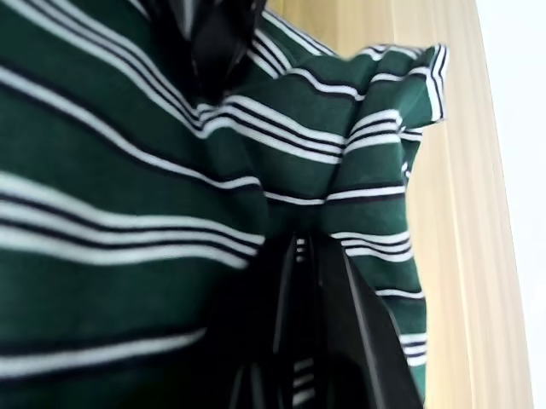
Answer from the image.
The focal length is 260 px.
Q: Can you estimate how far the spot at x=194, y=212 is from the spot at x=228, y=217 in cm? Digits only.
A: 1.0
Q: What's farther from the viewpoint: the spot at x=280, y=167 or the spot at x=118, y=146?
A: spot at x=280, y=167
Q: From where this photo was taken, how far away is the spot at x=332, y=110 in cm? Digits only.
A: 10.5
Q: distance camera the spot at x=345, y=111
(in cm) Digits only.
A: 10.7
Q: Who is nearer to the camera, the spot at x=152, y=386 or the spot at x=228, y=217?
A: spot at x=152, y=386
